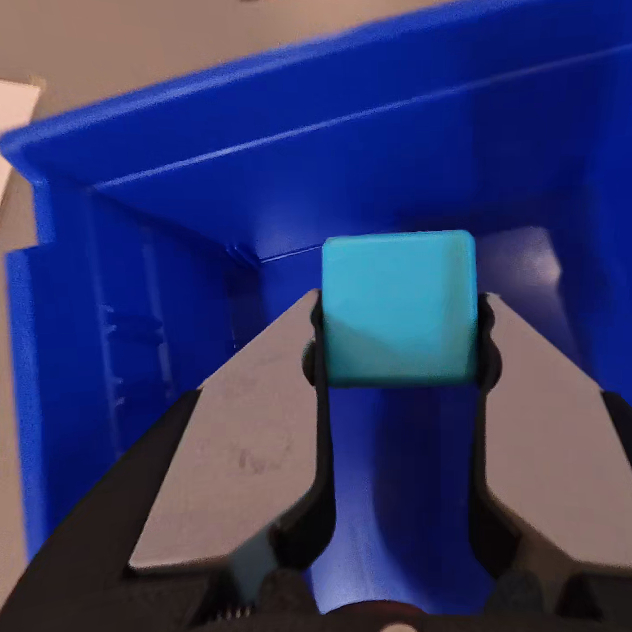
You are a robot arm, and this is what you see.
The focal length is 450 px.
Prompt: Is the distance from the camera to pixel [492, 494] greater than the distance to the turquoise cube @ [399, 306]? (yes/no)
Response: No

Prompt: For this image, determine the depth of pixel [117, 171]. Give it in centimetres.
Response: I'd estimate 16.4 centimetres.

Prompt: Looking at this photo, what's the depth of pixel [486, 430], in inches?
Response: Pixel [486, 430] sits about 3.1 inches away.

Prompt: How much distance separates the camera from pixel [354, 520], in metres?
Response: That's 0.197 metres.

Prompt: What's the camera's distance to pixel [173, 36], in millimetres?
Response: 276 millimetres from the camera.

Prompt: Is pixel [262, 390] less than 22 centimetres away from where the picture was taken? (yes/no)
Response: Yes

